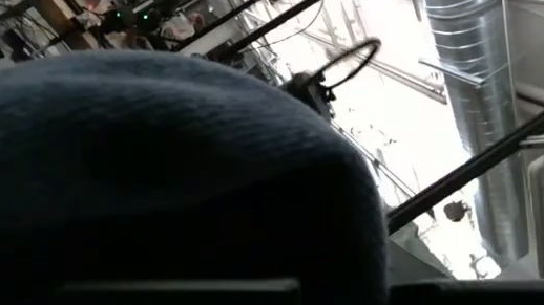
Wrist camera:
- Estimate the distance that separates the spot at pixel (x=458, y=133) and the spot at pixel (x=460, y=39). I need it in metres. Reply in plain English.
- In the real scene, the spot at pixel (x=458, y=133) and the spot at pixel (x=460, y=39) are separated by 1.009 metres, point to point.
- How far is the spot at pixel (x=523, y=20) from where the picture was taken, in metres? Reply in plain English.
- The z-distance from the camera to the spot at pixel (x=523, y=20) is 2.317 metres.
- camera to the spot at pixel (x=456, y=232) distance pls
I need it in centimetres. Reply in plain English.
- Looking through the camera, the spot at pixel (x=456, y=232) is about 371.1 centimetres away.
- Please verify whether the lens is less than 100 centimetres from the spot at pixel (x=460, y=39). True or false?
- False
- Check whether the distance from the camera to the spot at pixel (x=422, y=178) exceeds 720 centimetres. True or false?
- False
